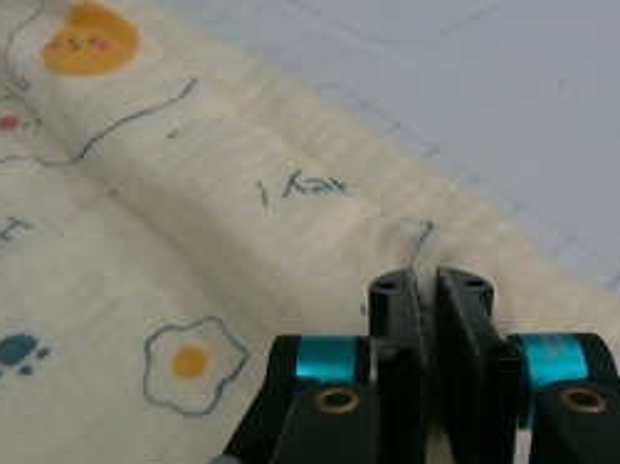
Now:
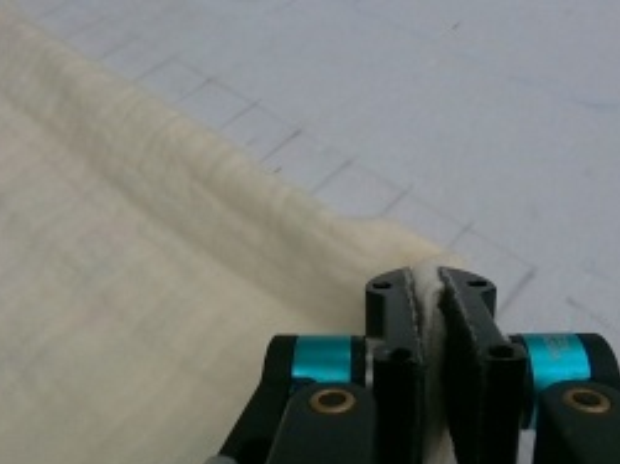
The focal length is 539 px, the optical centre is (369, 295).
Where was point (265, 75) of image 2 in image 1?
[406, 104]
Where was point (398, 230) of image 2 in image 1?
[517, 233]
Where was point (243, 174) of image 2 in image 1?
[398, 176]
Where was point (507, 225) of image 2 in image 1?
[602, 239]
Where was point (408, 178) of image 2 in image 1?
[523, 195]
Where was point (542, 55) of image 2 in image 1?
out of view
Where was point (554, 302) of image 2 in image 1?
out of view
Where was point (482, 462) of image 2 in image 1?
on the gripper
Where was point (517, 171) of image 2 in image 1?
[611, 199]
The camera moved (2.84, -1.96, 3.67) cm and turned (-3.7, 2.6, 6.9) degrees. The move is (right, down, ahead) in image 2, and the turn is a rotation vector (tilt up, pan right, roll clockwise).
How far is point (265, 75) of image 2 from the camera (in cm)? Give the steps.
Same point in image 1: (406, 104)
Lens distortion: small
Without the rotation = (406, 104) rotated by (3.7, -2.6, -6.9) degrees = (356, 62)
Shift in x = 356 − 265 = 91 px
Pixels from centre = 356 − 369 = -13 px
Depth = (focal length × move right − pixels from centre × move ahead) ÷ shift = (539 × 2.84 − (-13) × 3.67) ÷ 91 = (1530.76 − (-47.71)) ÷ 91 = 1578.47 ÷ 91 = 17.3 cm
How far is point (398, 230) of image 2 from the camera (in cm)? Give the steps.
Same point in image 1: (517, 233)
Lens distortion: small
Without the rotation = (517, 233) rotated by (3.7, -2.6, -6.9) degrees = (482, 182)
Shift in x = 482 − 398 = 84 px
Pixels from centre = 482 − 369 = 113 px
Depth = (focal length × move right − pixels from centre × move ahead) ÷ shift = (539 × 2.84 − 113 × 3.67) ÷ 84 = (1530.76 − 414.71) ÷ 84 = 1116.05 ÷ 84 = 13.3 cm
